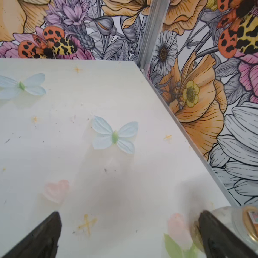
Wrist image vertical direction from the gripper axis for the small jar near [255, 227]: down
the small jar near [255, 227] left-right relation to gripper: right
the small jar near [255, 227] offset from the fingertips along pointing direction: 0.037 meters
